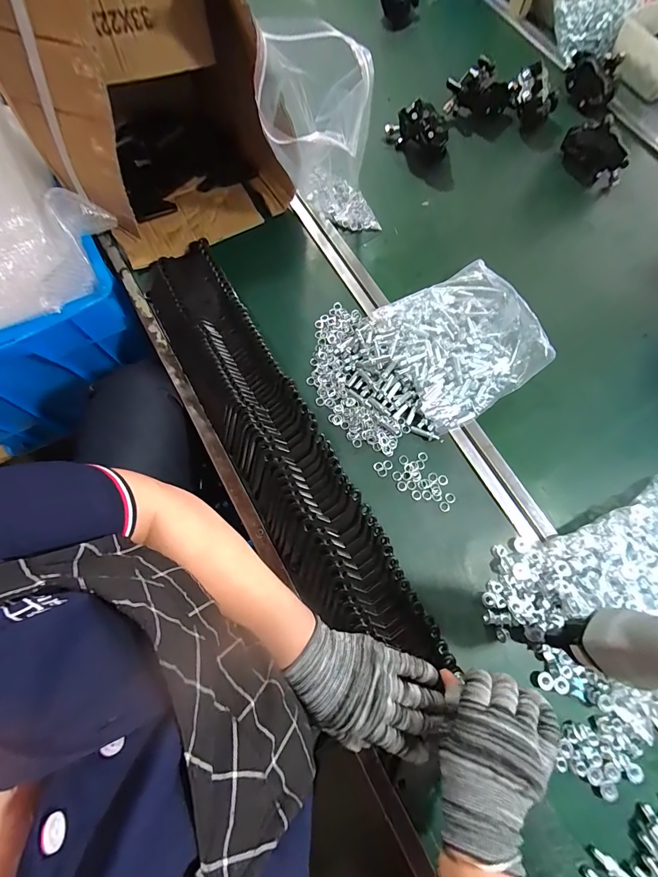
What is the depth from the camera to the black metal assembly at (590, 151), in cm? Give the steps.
Opposite edges: (608, 115), (608, 187)
Physical size parallel to the image plane ≈ 12.2 cm
Apparent size = 187 − 115 = 72 px
Focal length ≈ 370 px
Distance = focal length × physical size / apparent size = 370 × 12.2 / 72 = 62.7 cm
